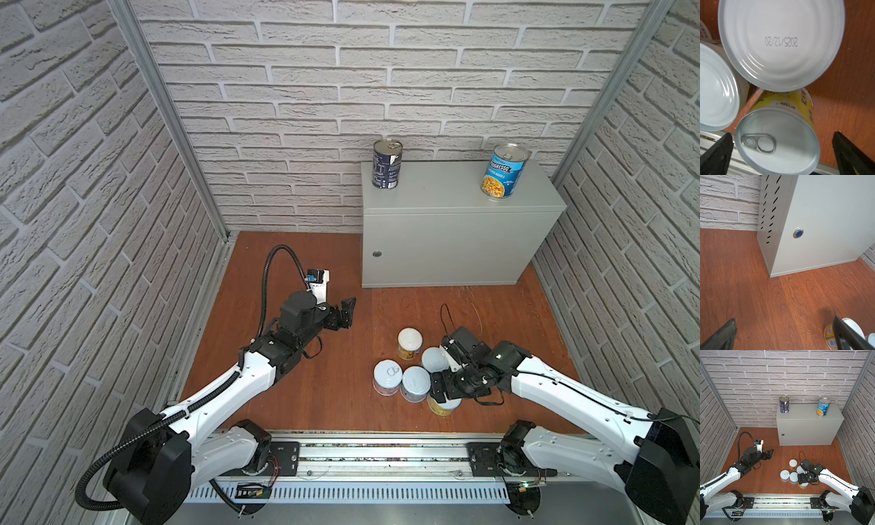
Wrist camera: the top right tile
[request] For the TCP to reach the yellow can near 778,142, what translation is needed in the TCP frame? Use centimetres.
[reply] left: 0.3; down: 0.1; back: 0.3
